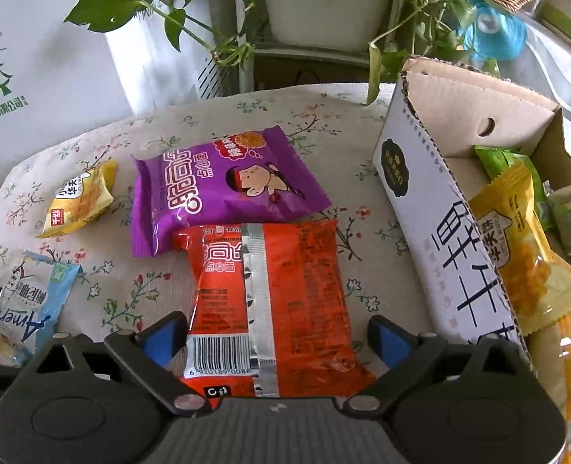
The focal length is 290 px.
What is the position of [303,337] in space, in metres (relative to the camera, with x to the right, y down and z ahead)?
(0.008, 0.045, 0.121)

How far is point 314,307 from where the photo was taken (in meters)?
0.128

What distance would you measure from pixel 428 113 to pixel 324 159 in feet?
0.283

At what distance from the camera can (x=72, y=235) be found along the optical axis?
177mm

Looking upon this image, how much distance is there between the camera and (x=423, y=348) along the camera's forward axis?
3.03 inches

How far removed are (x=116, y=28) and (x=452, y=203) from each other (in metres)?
0.225

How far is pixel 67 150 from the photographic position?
9.50 inches

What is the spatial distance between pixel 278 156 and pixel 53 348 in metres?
0.162

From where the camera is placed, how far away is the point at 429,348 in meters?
0.076

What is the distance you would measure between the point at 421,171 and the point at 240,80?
0.433 meters

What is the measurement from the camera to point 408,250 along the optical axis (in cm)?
17.4

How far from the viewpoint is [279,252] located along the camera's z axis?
140mm

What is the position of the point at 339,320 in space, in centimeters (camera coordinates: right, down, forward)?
(2.4, 3.9, 12.6)

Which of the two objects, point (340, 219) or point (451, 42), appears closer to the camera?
point (340, 219)

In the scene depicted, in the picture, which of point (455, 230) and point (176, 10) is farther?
point (176, 10)

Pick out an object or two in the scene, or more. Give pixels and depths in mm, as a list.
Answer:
- small yellow waffle packet (79,203): 176 mm
- purple packet (223,187): 159 mm
- open white cardboard box (437,231): 134 mm
- orange packet (278,278): 133 mm

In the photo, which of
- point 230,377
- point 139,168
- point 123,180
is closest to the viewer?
point 230,377

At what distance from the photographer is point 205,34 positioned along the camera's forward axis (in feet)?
1.266
